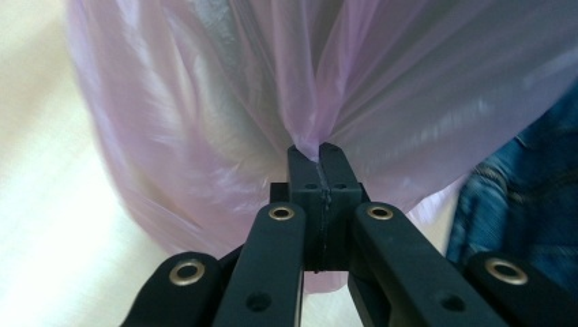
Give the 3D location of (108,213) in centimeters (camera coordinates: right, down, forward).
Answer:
(-9.1, 2.5, 14.8)

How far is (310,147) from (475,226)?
16.3cm

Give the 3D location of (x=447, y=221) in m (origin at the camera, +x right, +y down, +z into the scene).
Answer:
(0.115, 0.042, 0.213)

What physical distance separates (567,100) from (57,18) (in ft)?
1.231

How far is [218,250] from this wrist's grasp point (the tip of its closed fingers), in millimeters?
65

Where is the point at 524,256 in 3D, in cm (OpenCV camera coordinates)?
(14.7, 5.8, 18.4)

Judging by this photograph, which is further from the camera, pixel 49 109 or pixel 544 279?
pixel 49 109

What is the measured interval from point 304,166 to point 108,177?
0.116 m

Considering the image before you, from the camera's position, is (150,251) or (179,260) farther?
(150,251)

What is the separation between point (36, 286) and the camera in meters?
0.128

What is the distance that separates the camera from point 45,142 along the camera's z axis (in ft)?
0.519

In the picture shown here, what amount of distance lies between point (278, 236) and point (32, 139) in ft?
0.543

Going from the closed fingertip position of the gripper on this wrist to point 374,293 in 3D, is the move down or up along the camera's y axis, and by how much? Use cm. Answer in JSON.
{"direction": "down", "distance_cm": 2.4}

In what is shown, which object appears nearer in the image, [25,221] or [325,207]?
[325,207]

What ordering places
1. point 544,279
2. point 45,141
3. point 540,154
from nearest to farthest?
1. point 544,279
2. point 45,141
3. point 540,154

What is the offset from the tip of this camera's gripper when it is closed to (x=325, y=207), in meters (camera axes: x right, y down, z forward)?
(0.001, 0.005, -0.029)

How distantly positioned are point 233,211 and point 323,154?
6.9 cm

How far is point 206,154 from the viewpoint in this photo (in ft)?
0.531

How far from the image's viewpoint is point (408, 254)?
61mm

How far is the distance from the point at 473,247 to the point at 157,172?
0.210 metres

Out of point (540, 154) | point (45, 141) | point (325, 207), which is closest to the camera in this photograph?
point (325, 207)

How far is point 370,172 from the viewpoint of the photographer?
5.97 inches

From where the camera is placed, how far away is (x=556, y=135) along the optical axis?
21.4cm

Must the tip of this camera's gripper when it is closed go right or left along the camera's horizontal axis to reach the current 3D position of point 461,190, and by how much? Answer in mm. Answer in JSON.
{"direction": "right", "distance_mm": 118}

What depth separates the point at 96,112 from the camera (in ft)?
0.560

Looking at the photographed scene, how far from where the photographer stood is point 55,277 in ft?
0.430

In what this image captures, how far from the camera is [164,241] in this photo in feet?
0.479
